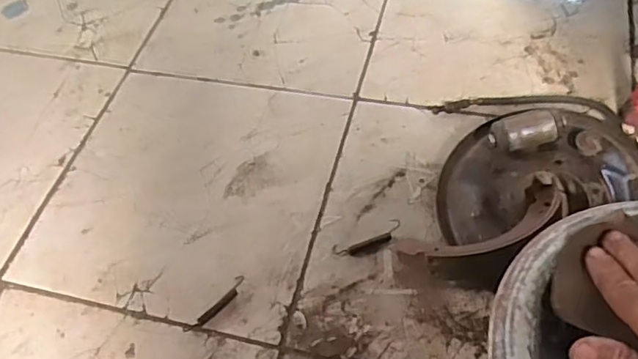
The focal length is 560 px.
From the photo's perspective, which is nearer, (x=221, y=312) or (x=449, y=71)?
(x=221, y=312)

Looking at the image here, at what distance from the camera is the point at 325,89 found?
88.4 cm

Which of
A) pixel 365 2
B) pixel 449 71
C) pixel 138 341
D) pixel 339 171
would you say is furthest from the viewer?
pixel 365 2

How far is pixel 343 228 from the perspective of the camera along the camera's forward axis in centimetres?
74.6

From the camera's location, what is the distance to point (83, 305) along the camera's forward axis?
0.718 m

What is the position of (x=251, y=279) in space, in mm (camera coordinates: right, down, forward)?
(-86, 128, 718)

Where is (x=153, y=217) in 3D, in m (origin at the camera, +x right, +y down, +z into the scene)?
(-0.231, 0.053, 0.782)

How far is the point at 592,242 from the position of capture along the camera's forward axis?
0.387 m

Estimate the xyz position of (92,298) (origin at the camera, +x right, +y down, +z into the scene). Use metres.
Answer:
(-0.291, 0.153, 0.721)

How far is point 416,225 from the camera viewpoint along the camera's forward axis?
0.735 m

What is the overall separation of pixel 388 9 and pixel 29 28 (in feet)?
2.096

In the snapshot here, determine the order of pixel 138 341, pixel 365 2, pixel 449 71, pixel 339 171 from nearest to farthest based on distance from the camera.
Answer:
pixel 138 341 < pixel 339 171 < pixel 449 71 < pixel 365 2

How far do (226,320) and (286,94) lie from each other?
36.4cm

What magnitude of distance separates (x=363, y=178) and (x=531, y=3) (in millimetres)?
443

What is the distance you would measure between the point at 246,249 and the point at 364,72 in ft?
1.151

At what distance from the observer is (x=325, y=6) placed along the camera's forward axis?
989mm

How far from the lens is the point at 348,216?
757 mm

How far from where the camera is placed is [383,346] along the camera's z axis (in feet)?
2.174

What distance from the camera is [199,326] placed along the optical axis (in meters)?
0.691

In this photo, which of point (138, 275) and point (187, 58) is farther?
point (187, 58)

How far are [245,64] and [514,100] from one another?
429mm

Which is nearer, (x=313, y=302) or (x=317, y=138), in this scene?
(x=313, y=302)
